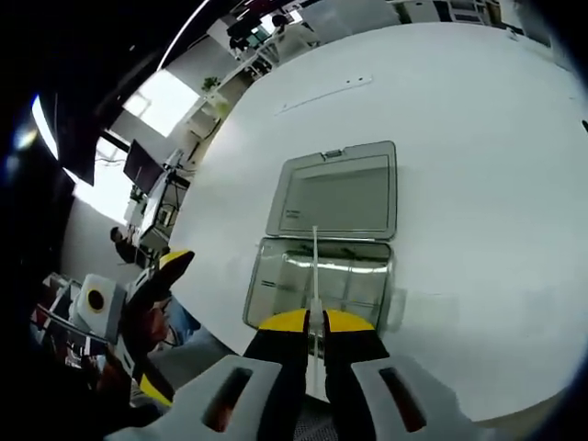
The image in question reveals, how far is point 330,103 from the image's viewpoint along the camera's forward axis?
1.235 feet

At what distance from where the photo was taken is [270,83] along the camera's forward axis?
726 mm

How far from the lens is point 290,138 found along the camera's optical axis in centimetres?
39.7

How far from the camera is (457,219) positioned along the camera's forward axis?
0.545 ft

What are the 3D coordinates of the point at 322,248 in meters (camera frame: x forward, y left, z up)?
(0.227, -0.015, -0.029)

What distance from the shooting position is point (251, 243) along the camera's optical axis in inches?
13.04

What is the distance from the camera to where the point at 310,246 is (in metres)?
0.230

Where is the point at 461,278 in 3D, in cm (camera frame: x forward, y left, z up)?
(14.4, -15.2, -5.5)

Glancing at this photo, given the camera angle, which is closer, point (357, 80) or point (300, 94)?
point (357, 80)

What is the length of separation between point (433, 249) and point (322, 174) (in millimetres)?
175

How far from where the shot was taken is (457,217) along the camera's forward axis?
167mm

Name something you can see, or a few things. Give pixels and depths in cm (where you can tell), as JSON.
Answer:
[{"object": "white table", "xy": [478, 184]}, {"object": "thin pale divider", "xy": [315, 262]}, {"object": "clear plastic fixture box", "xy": [323, 280]}, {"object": "thin strip", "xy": [326, 95], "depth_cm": 40.3}]

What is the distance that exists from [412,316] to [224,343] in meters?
0.309

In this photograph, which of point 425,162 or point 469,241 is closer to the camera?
point 469,241

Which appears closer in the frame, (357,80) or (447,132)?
(447,132)

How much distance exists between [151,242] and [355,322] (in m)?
2.531

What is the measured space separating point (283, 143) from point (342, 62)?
15.23 inches

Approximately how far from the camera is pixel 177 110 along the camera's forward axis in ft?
11.083
